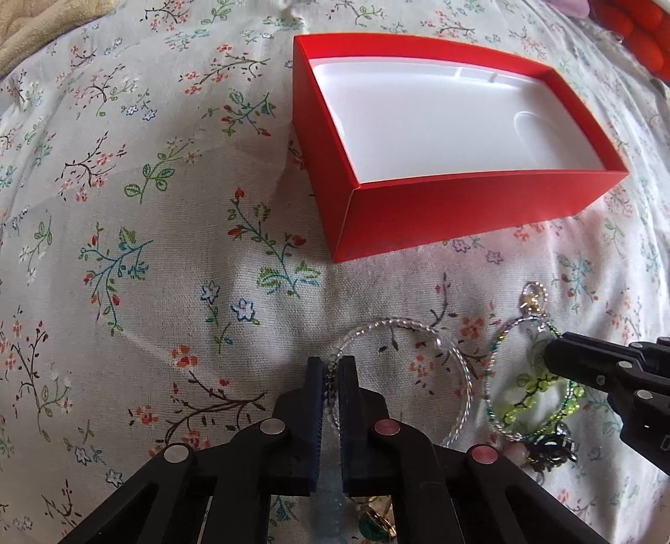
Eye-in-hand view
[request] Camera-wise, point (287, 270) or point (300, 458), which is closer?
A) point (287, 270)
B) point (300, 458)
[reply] B)
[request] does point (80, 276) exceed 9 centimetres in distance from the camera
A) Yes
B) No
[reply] A)
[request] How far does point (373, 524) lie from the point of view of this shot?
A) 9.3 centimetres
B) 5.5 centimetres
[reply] A)
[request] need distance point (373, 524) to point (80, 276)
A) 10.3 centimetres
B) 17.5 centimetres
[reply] B)
